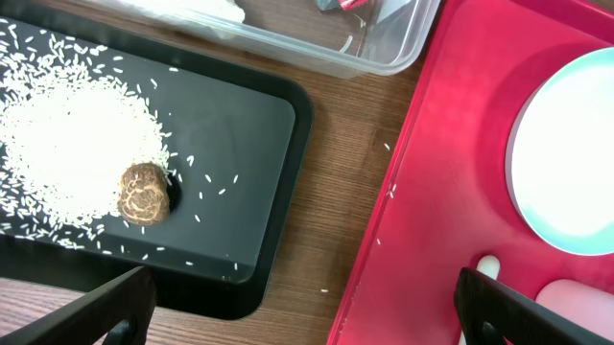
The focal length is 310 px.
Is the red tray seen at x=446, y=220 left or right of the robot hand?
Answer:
Right.
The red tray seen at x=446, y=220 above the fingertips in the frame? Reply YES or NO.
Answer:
YES.
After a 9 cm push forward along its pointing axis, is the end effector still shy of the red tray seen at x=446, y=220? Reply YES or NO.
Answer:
YES.
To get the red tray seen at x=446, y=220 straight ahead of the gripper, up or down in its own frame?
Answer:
Down.
